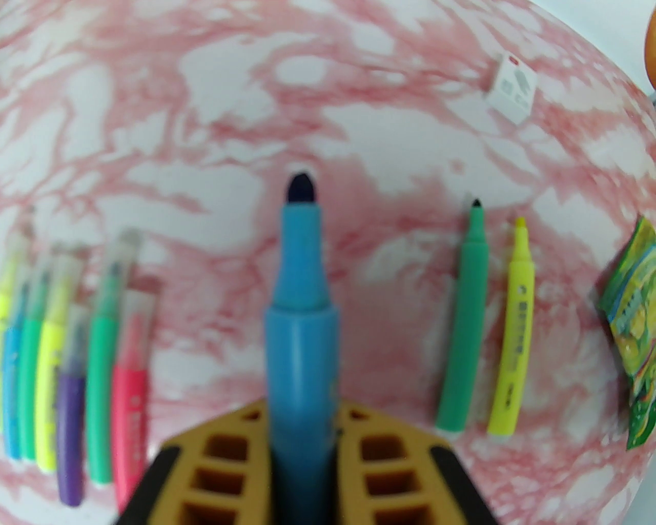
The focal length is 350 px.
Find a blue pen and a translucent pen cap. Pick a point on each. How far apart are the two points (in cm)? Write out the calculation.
Blue pen: at (301, 320), depth ≈ 5.8 cm
Translucent pen cap: at (137, 303), depth ≈ 14.0 cm
Gap in the image plane ≈ 7.7 cm
Depth gap = 14.0 − 5.8 = 8.2 cm
Straight-line distance = √(gap in the image plane² + depth gap²) = √(7.7² + 8.2²) = 11.2 cm
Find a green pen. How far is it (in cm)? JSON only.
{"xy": [472, 274], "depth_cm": 14.9}
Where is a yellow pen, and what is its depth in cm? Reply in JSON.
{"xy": [513, 367], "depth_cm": 13.7}
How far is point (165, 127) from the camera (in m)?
0.166
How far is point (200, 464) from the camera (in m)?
0.056
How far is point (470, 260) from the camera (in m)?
0.151
